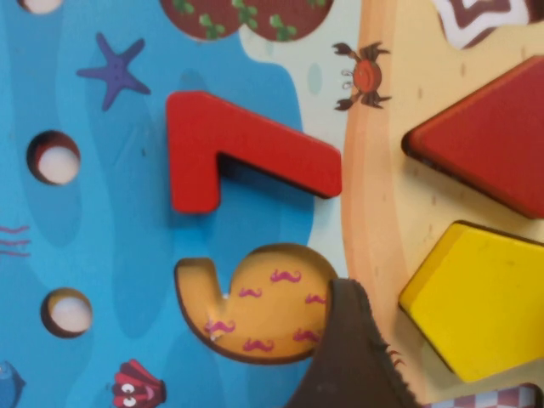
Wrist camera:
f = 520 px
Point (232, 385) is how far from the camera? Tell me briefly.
Somewhere near 129 mm.
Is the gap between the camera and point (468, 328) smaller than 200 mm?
yes
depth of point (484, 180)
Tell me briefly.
It's 117 mm away.
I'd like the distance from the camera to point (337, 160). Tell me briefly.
Estimated at 115 mm.
